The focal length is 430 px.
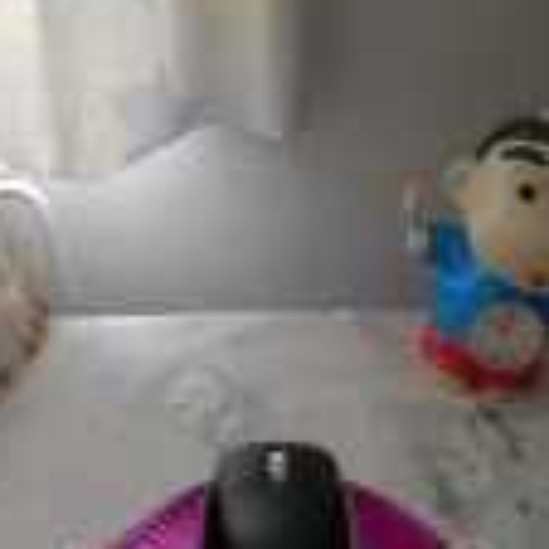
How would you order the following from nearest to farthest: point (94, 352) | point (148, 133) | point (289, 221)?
point (94, 352), point (148, 133), point (289, 221)

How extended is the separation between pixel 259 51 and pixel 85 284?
500 mm

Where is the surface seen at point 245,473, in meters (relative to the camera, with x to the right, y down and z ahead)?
(-0.010, 0.064, 0.127)

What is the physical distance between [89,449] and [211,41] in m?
0.457

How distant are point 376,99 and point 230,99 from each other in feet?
0.633

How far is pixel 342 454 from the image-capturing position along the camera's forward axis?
0.276m

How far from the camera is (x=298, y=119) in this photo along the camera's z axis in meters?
0.457

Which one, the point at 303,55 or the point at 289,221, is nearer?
the point at 303,55

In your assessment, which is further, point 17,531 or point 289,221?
point 289,221

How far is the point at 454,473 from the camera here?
25.7 cm

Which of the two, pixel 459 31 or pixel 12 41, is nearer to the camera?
pixel 12 41

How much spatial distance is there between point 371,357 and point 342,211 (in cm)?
31.5

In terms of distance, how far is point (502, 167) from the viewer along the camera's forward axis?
0.784 ft

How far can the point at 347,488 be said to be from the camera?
0.427 feet

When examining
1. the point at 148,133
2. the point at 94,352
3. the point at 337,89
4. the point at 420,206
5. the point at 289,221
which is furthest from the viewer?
the point at 289,221

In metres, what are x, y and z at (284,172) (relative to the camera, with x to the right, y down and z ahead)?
(0.013, -0.146, 0.594)

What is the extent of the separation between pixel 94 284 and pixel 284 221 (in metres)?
0.349

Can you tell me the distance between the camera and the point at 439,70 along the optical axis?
0.498 m

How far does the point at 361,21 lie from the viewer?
470mm

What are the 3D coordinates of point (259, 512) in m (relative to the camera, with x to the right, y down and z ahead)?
(-0.005, 0.070, 0.112)

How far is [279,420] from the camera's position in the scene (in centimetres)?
30.2

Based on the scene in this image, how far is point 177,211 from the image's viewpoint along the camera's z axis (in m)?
0.630

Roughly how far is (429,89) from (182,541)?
58.1 cm
